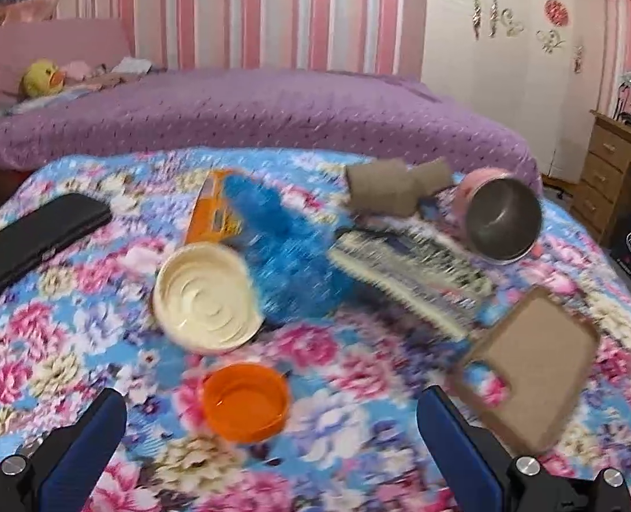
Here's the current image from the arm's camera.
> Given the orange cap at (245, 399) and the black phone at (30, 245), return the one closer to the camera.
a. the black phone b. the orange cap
b.
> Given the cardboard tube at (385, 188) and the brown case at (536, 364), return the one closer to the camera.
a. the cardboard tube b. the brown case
b.
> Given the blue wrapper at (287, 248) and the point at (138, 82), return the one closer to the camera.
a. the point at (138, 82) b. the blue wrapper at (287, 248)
b.
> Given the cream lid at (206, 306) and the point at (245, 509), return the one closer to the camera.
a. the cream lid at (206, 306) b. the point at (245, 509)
b.
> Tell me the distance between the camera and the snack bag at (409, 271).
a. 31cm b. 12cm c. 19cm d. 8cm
c.
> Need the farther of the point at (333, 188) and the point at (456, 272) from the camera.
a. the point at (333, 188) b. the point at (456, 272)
a.
